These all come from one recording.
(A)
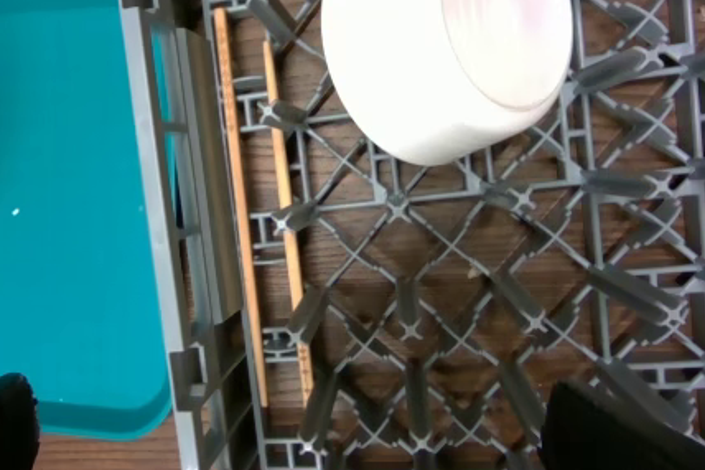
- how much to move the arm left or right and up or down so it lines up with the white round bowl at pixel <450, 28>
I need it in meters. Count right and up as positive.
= [+0.060, +0.049]
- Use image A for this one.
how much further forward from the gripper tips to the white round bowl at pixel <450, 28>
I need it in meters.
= 0.140
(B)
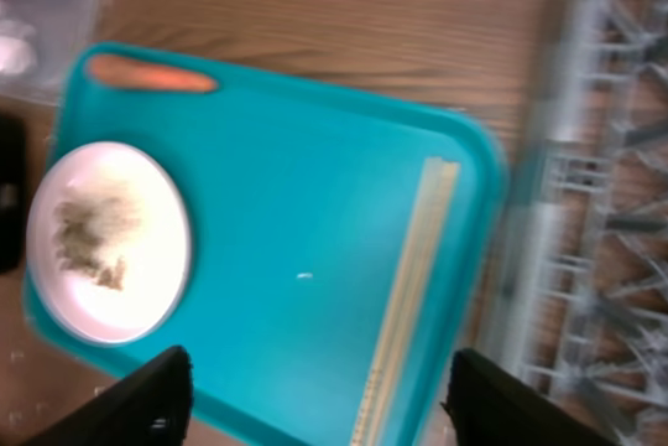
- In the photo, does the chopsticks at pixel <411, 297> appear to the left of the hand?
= No.
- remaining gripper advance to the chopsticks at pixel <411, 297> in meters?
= 0.181
